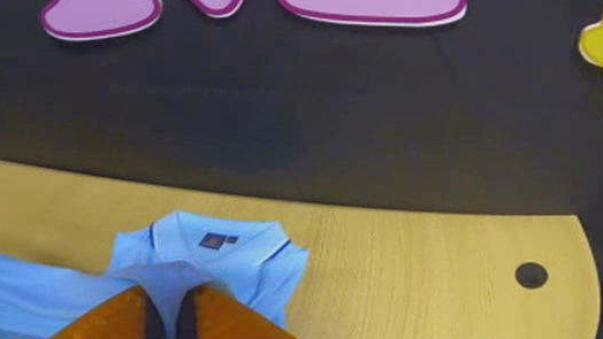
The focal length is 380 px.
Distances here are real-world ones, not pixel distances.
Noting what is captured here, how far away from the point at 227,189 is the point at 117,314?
1.401 feet

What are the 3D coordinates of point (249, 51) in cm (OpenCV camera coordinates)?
(-4.1, -12.0, 32.4)

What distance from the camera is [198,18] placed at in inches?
11.62

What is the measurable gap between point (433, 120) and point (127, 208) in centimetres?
46.3

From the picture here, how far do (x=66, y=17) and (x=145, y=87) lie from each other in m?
0.120

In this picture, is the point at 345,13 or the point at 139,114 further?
the point at 139,114

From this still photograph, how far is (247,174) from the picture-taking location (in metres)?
0.483

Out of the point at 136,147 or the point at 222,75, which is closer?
the point at 222,75

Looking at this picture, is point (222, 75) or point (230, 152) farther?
point (230, 152)

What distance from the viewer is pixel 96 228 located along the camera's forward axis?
0.507m

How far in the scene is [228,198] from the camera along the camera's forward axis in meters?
0.551

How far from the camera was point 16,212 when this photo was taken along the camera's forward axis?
527 millimetres

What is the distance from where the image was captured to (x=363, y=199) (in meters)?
0.499

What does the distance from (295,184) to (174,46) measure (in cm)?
25.1

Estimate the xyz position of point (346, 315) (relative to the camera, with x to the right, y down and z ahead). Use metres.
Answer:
(0.061, 0.174, 0.385)

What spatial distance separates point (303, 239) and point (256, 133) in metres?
0.170

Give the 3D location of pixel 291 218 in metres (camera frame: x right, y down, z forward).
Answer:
(-0.011, 0.074, 0.514)

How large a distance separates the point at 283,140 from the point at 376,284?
0.215m

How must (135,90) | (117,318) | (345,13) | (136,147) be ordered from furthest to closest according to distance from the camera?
(136,147), (135,90), (345,13), (117,318)

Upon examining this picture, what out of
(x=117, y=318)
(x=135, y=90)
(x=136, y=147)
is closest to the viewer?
(x=117, y=318)

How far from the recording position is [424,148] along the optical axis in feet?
1.352

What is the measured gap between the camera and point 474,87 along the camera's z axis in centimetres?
33.5

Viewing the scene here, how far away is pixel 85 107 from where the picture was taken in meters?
0.398
